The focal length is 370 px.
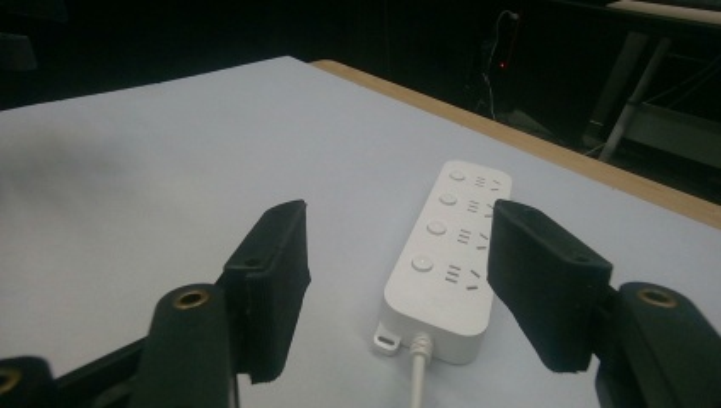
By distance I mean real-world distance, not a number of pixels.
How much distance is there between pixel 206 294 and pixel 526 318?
68 mm

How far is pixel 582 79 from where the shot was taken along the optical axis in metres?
1.788

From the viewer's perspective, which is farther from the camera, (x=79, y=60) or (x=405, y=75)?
(x=405, y=75)

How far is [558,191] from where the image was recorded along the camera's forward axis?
0.402 meters

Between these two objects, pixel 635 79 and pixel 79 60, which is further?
pixel 635 79

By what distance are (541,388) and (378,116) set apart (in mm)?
399

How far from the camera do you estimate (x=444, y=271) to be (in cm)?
25.2

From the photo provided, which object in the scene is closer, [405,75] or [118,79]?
[118,79]

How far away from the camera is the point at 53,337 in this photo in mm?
227

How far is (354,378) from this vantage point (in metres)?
0.220

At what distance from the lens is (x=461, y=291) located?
0.238 m

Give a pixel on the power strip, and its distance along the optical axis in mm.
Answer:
[446,255], 265 mm

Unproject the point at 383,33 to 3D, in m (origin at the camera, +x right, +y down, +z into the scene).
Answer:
(0.089, -0.648, 1.400)

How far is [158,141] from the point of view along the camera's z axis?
16.95 inches

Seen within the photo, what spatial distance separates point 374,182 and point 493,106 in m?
1.975

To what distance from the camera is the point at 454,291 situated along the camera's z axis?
238mm

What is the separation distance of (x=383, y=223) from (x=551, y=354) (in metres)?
0.264

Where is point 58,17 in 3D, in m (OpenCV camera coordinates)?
(-0.269, -0.166, 0.328)
